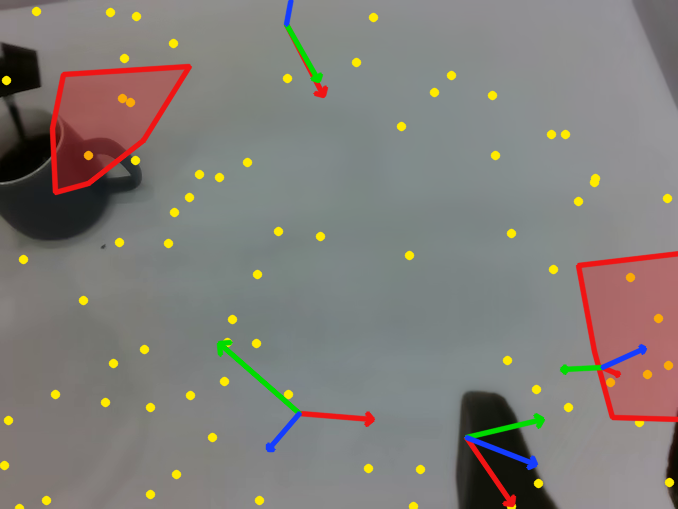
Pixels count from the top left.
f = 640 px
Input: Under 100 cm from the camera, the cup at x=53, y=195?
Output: Yes
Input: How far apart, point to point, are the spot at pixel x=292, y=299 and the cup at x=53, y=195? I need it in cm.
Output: 20.7
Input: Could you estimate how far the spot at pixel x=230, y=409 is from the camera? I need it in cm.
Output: 48.0
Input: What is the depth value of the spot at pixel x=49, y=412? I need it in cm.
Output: 48.8
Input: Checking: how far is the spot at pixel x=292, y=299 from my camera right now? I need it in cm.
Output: 52.0
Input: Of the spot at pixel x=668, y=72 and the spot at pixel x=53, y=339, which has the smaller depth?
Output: spot at pixel x=53, y=339
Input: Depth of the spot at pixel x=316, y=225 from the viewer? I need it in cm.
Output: 55.1
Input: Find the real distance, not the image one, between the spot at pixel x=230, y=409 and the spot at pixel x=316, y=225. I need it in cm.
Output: 16.9
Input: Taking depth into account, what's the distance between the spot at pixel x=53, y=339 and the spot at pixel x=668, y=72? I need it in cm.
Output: 59.9
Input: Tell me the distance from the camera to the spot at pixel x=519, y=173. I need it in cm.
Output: 56.4
